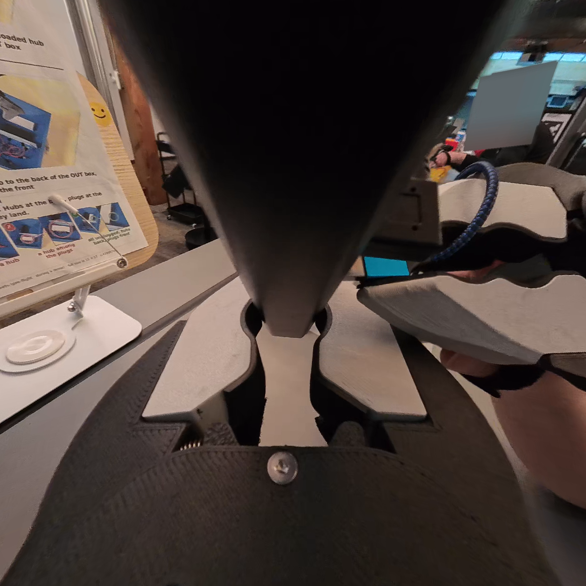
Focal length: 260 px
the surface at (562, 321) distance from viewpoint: 82mm
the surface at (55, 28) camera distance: 257mm
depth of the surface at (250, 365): 76mm
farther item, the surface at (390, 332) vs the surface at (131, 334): the surface at (131, 334)
